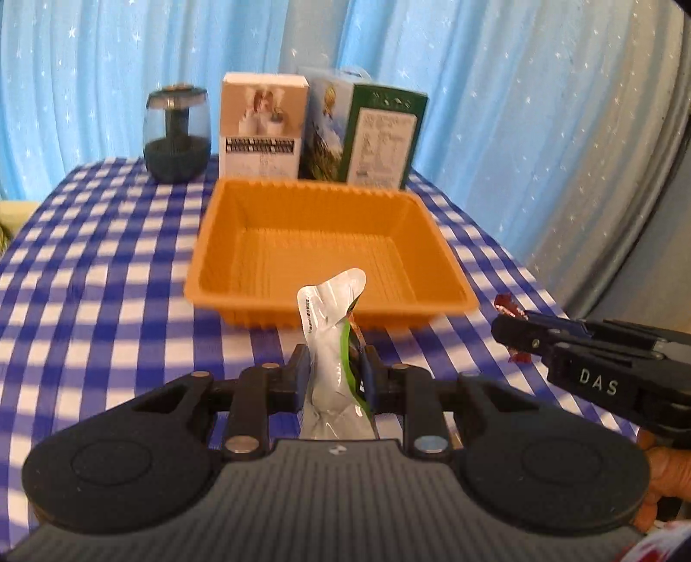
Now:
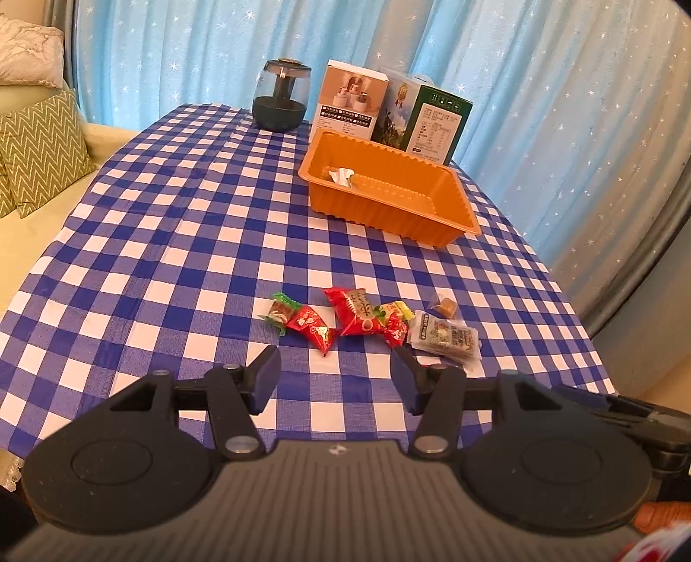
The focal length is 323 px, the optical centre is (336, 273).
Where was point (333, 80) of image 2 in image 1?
[233, 100]
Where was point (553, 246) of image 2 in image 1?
[533, 230]
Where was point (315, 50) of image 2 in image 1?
[218, 61]
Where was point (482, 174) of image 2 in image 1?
[444, 170]
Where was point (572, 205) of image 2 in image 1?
[548, 184]
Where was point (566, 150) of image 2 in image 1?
[537, 124]
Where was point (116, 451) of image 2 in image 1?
on the gripper
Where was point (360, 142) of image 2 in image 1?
[281, 186]
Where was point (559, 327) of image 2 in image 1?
hidden
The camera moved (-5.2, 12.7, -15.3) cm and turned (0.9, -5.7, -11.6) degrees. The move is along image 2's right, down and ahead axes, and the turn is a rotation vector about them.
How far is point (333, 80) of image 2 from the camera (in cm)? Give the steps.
Same point in image 1: (233, 100)
Lens distortion: too large to triangulate
Depth by eye ~ 58.6 cm
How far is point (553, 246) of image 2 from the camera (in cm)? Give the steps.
Same point in image 1: (533, 230)
Lens distortion: too large to triangulate
Depth by eye ~ 107.7 cm
